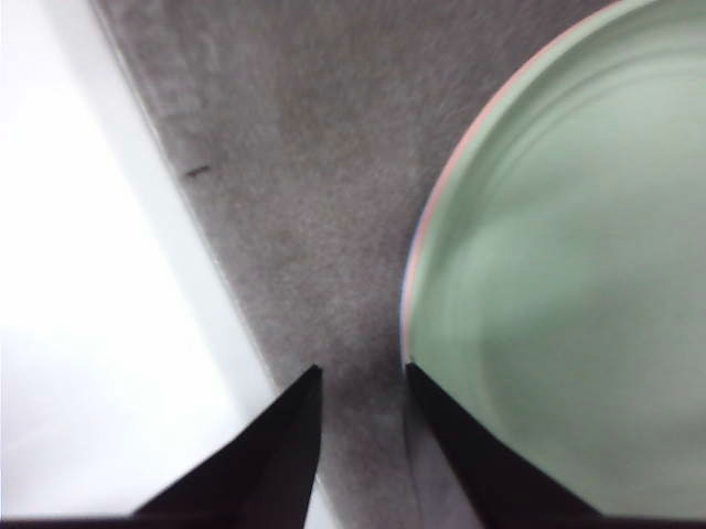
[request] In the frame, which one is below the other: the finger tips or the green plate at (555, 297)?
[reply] the finger tips
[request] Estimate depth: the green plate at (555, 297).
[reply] 17.8 cm
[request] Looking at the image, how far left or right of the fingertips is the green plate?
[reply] 6.8 cm to the right
